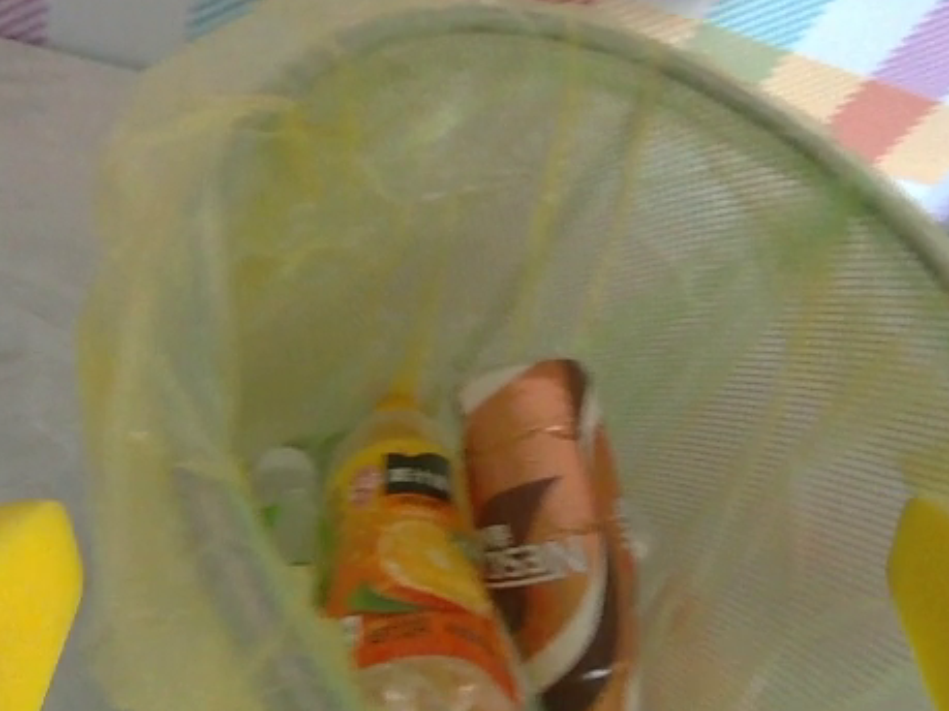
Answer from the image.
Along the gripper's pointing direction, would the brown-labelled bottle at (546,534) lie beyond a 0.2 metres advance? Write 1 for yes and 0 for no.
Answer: 0
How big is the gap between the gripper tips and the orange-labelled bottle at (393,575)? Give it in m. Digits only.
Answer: 0.18
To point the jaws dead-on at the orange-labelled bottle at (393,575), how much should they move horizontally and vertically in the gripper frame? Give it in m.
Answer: left by 0.03 / down by 0.14
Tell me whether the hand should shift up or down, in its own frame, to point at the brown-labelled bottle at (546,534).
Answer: down
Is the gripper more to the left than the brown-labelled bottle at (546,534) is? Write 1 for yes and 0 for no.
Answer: 1
